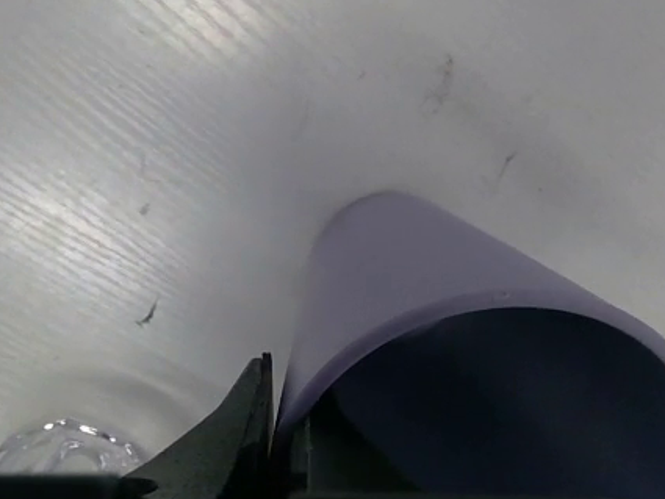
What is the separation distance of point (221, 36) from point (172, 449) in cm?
16.0

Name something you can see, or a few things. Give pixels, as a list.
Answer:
- clear glass [63, 446]
- lavender tumbler [442, 274]

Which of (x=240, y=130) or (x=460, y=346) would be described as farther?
(x=240, y=130)

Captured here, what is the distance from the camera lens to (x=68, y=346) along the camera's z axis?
229 mm

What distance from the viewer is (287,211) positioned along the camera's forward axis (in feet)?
0.75

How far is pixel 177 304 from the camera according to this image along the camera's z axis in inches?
9.10

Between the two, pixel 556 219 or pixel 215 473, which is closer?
pixel 215 473

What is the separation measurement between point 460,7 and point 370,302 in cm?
14.2

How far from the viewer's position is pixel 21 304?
0.732 ft

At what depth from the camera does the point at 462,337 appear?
19.1 cm

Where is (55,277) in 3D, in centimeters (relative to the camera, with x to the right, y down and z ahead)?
(-10.2, 1.0, 22.3)

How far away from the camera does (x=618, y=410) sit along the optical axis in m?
0.14

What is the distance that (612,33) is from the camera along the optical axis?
0.749ft

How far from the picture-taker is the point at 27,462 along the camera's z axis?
9.41 inches

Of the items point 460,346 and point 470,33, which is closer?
point 460,346

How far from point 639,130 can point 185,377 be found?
0.20m

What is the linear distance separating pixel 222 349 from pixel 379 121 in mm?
105

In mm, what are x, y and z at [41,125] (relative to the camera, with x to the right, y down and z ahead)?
(-100, -42, 210)
